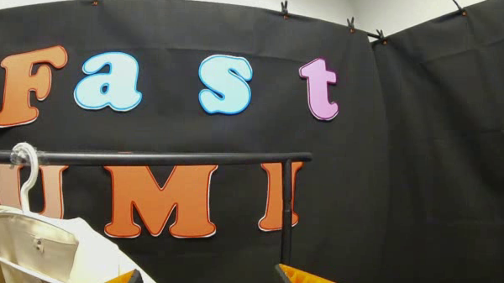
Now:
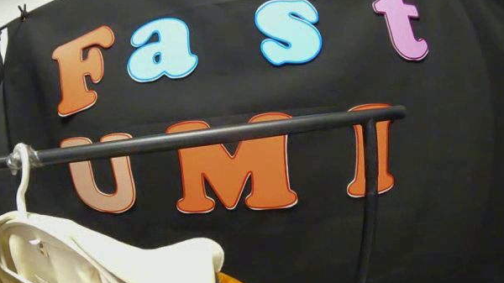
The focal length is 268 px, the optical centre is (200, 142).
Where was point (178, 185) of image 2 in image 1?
[107, 210]
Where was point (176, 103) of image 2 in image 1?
[114, 134]
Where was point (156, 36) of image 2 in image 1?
[108, 67]
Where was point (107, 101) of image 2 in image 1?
[48, 120]
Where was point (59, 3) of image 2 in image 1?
[21, 11]
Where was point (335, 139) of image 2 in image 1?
[251, 179]
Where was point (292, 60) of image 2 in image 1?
[223, 110]
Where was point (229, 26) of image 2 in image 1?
[175, 71]
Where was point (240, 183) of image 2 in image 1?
[166, 213]
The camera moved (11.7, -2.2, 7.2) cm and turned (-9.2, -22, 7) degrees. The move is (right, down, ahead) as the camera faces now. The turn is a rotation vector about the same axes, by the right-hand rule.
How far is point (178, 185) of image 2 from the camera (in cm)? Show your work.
Match in image 1: (107, 210)
Lens distortion: too large to triangulate
Estimated depth ≈ 82.2 cm
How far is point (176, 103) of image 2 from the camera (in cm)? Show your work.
Match in image 1: (114, 134)
Lens distortion: too large to triangulate
Estimated depth ≈ 80.4 cm
